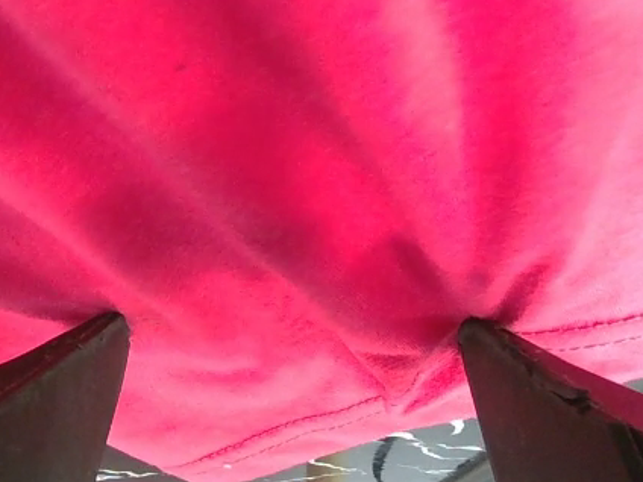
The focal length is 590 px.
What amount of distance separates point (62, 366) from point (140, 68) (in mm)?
57

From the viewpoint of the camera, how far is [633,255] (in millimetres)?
113

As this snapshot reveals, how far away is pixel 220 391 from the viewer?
0.514 feet

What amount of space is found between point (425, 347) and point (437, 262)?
0.03 m

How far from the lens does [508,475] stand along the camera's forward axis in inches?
4.73

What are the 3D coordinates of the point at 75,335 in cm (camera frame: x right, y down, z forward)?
(-5.1, 2.0, 11.9)

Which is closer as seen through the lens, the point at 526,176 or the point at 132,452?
the point at 526,176

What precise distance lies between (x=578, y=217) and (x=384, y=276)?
38 mm

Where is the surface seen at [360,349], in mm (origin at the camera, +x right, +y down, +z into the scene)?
(9, 25, 136)

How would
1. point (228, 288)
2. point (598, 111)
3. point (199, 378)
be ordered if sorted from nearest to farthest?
point (598, 111) < point (228, 288) < point (199, 378)

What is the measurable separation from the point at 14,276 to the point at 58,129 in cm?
4.3

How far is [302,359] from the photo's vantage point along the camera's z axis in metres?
0.14

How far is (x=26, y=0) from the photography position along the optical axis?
76mm

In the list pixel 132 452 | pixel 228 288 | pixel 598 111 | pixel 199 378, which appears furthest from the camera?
pixel 132 452

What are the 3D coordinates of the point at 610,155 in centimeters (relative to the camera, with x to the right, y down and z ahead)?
(4.5, -1.3, 9.4)

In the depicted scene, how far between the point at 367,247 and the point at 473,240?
0.065 feet

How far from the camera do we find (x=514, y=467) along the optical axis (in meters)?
0.12

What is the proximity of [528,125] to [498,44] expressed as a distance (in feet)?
0.05

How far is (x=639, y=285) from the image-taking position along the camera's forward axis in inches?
4.65

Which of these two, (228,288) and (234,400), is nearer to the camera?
(228,288)

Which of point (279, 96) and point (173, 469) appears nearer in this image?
point (279, 96)

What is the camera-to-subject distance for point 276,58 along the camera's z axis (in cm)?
8.3

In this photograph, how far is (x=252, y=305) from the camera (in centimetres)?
12.7
